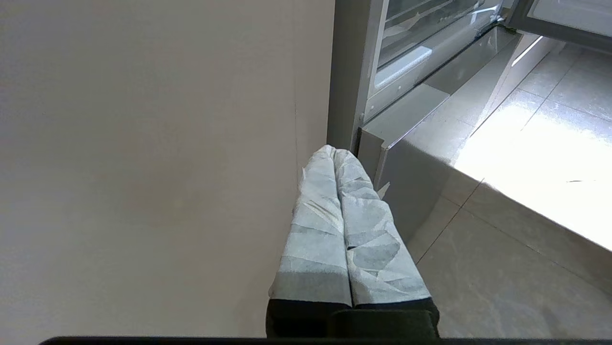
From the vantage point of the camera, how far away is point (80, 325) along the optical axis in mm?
258

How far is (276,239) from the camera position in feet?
1.375

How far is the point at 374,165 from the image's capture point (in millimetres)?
487

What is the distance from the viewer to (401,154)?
50.8 cm

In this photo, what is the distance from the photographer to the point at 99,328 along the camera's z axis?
27.6 cm

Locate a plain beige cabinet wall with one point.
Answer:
(144, 167)
